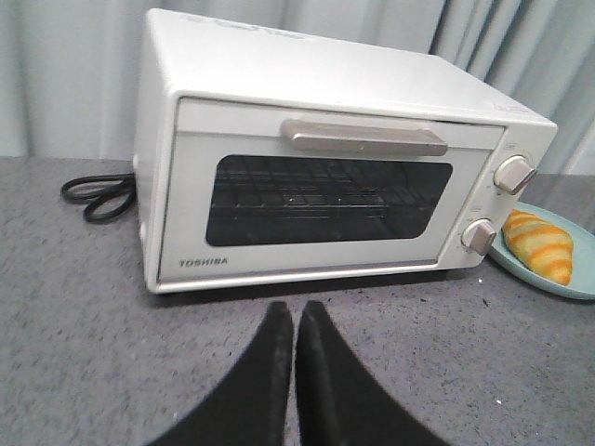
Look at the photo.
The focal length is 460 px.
(1) Find out if the handle near (363, 137) is farther than 80cm from the camera
Reply YES or NO.
Solution: NO.
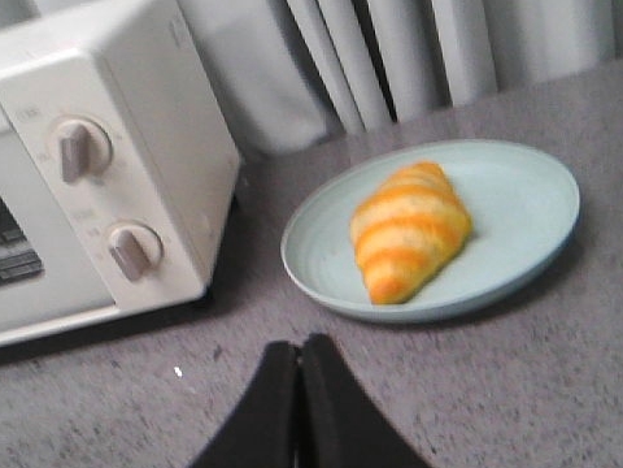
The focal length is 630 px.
(2) Find out if the surface at (29, 334) is farther than 20cm from the camera
Reply YES or NO.
Solution: YES.
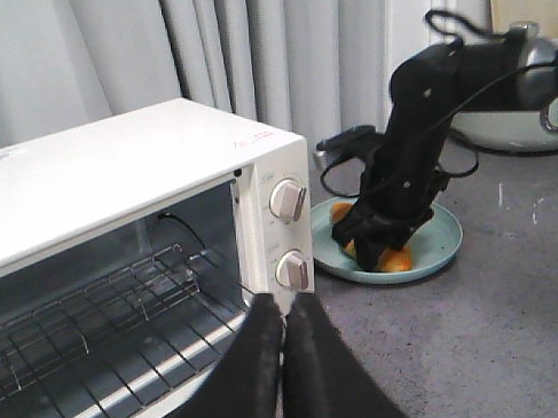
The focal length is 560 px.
(3) Find out if the surface at (476, 105) is farther than 80cm from the camera
Reply YES or NO.
Solution: NO.
